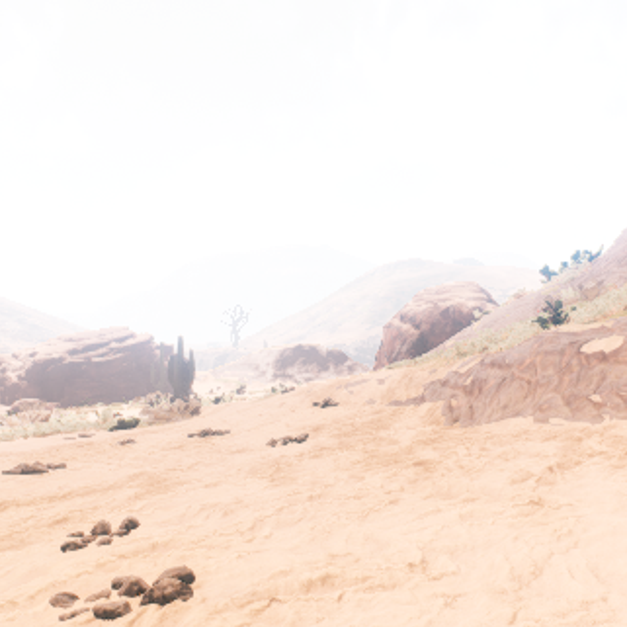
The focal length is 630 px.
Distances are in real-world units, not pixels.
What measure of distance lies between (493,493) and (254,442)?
4516 mm

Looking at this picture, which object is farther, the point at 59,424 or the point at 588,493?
the point at 59,424

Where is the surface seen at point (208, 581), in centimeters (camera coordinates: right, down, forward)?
(-53, 138, 339)

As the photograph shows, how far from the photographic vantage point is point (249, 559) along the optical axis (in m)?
3.73

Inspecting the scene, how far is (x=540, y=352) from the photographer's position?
327 inches

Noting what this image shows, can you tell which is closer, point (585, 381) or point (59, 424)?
point (585, 381)

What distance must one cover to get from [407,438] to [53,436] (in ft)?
33.6

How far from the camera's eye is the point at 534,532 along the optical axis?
3.65 meters

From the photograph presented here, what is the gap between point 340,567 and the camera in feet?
10.8

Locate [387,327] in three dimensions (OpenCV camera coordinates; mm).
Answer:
(3326, 562, 27223)

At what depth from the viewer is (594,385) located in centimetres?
717

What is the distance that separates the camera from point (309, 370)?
163 feet

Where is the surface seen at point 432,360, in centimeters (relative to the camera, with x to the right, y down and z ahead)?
(235, 89, 1211)

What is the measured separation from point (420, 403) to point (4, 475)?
578cm

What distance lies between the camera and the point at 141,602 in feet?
10.1

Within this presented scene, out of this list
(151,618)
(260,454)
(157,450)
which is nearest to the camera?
(151,618)

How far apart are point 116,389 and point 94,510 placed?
35175mm

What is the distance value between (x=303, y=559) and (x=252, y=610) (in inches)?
28.5

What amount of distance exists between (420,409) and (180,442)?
12.1 feet

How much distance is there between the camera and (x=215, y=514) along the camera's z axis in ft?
16.0

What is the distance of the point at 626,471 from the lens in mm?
4595

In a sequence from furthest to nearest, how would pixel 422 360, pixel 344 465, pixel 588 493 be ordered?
pixel 422 360
pixel 344 465
pixel 588 493

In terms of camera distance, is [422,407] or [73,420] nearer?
[422,407]
